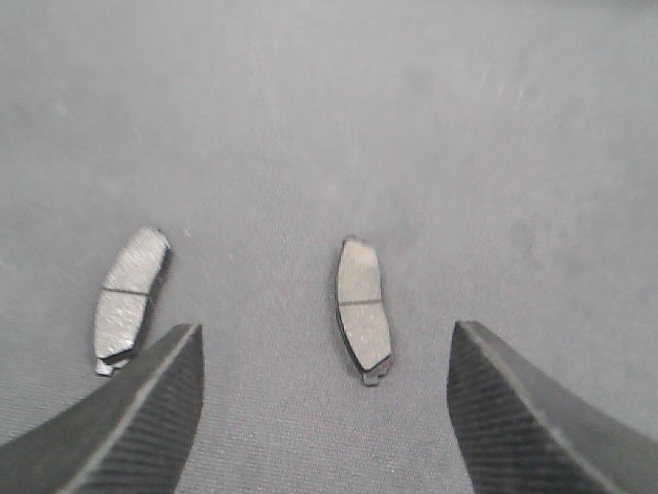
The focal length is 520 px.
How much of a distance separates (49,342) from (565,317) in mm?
374

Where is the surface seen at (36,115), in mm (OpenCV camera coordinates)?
(-264, -119, 467)

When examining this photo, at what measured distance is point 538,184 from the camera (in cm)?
45.5

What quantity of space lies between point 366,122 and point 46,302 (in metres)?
0.305

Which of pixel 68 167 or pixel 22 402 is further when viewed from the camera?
pixel 68 167

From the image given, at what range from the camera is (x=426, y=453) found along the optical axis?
34.4 centimetres

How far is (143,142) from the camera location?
458 millimetres

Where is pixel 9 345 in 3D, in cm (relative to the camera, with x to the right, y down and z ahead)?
(-22.3, 6.9, 36.6)

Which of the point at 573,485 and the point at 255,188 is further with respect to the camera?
the point at 255,188

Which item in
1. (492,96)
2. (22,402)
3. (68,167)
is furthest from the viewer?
(492,96)

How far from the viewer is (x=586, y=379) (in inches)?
14.67

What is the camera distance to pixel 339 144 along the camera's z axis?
46.7cm

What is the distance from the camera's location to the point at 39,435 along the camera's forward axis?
2.85 inches

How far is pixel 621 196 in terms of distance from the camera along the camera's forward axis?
0.453m

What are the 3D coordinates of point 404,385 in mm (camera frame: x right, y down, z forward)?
(52, 96, 365)

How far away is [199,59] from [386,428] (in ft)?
1.268

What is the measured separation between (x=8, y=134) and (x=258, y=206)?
0.233 m

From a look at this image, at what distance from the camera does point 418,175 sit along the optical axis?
45.5 centimetres

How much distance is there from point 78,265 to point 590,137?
45.8cm

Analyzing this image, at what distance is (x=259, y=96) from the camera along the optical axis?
1.615ft

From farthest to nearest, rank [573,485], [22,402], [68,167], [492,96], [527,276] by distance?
[492,96], [68,167], [527,276], [22,402], [573,485]

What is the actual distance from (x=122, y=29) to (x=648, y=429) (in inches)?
22.64

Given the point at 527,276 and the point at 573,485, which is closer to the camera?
the point at 573,485
